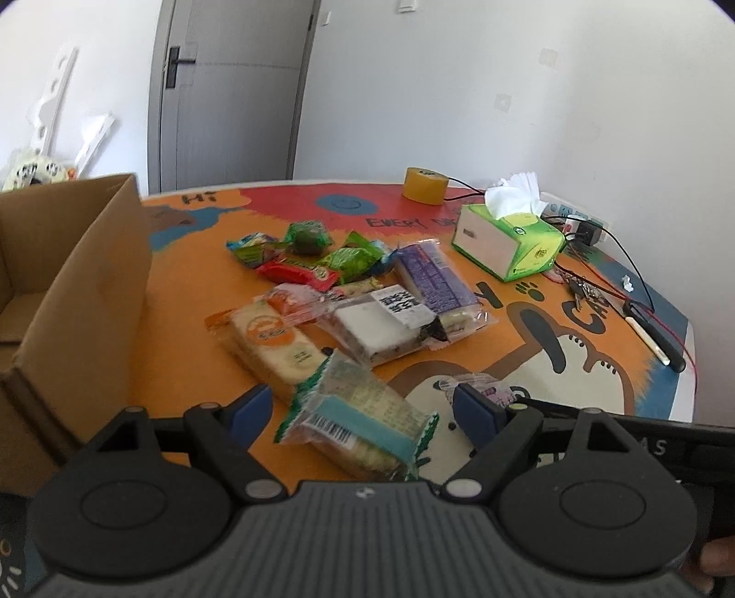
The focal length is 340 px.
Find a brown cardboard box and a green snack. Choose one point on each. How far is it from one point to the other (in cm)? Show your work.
Brown cardboard box: at (75, 258), depth ~ 10.4 cm
Green snack: at (307, 237), depth ~ 31.3 cm
Gap in the image plane ~ 8.1 cm
Depth gap = 31.3 - 10.4 = 20.9 cm
Straight-line distance = sqrt(gap in the image plane**2 + depth gap**2) = sqrt(8.1**2 + 20.9**2) = 22.4 cm
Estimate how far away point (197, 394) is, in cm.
18.0
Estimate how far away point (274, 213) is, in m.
0.423
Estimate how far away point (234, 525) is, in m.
0.048
